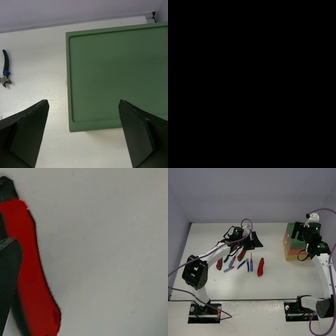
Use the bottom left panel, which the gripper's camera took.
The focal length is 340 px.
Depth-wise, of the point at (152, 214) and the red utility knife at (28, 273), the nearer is the red utility knife at (28, 273).
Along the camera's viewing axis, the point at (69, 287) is 34.7 cm out.
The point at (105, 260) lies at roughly 37.4 cm from the camera.
